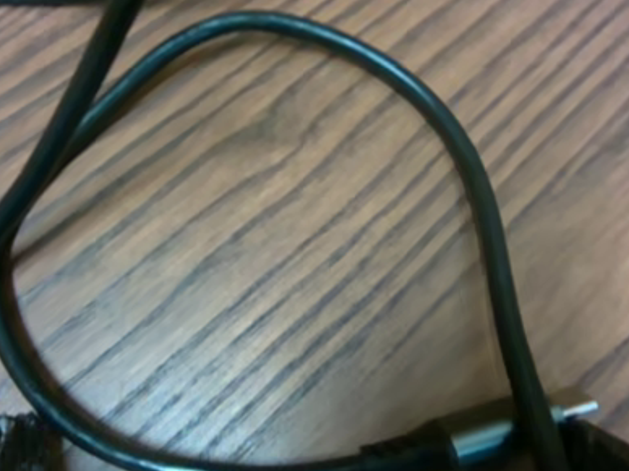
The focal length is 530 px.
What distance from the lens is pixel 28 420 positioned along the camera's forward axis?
97mm

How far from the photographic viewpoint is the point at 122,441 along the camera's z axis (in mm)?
98

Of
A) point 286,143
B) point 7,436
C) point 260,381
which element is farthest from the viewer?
point 286,143

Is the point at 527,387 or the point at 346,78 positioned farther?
the point at 346,78

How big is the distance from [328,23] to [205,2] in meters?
0.03

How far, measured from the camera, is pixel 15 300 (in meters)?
0.11

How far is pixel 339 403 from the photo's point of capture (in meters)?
0.10

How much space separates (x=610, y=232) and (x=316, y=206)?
65 mm

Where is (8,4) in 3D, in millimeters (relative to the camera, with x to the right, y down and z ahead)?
(-83, -63, 141)

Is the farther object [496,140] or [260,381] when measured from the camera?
[496,140]

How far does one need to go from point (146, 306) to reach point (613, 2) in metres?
0.14

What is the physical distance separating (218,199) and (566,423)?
0.275ft

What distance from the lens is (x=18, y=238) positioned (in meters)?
0.11

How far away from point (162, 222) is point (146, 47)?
0.168ft

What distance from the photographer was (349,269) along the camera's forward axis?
113 millimetres

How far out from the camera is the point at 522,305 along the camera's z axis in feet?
0.36

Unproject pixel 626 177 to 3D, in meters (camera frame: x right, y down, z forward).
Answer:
(0.071, -0.013, 0.122)

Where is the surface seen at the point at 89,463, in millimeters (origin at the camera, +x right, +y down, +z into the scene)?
(-43, 44, 97)

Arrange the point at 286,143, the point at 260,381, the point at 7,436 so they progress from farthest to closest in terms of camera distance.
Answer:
the point at 286,143, the point at 260,381, the point at 7,436

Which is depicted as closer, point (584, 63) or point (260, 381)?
point (260, 381)

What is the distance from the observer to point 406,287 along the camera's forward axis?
0.11 metres

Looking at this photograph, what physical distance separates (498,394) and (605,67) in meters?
0.09

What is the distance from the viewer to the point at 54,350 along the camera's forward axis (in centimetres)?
10.5
